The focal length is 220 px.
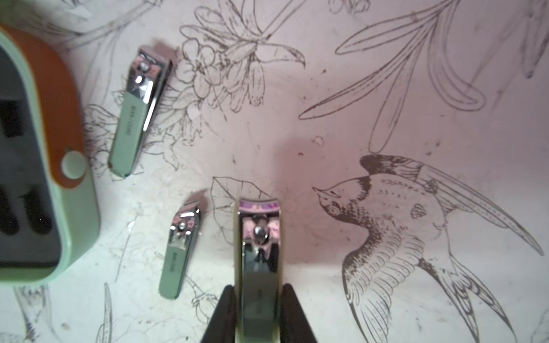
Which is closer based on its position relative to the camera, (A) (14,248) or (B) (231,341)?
(B) (231,341)

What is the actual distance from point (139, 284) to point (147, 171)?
6.4 cm

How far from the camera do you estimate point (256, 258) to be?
0.268 ft

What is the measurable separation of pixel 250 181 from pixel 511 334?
0.573 ft

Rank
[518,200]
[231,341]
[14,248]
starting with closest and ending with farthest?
1. [231,341]
2. [14,248]
3. [518,200]

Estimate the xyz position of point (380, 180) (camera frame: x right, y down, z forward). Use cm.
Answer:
(5.1, 0.4, 11.2)

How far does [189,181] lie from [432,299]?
0.483ft

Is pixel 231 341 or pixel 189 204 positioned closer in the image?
pixel 231 341

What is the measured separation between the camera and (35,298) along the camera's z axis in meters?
0.12

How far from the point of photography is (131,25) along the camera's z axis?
0.09m

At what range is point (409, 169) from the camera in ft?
0.37

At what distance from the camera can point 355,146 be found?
0.353 feet

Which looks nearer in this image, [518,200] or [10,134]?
[10,134]

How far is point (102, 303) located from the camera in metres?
0.12

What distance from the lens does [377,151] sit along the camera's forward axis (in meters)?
0.11

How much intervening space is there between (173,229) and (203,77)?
0.219ft

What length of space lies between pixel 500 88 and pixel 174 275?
0.17 meters

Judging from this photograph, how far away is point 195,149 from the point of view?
104 mm

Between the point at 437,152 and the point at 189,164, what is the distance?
0.390 ft

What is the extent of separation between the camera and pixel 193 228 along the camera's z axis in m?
0.10

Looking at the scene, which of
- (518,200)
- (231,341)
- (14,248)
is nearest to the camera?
(231,341)

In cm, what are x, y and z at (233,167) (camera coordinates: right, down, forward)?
(-2.0, -0.2, 10.7)

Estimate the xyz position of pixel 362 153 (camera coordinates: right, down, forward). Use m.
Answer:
(0.042, -0.008, 0.109)
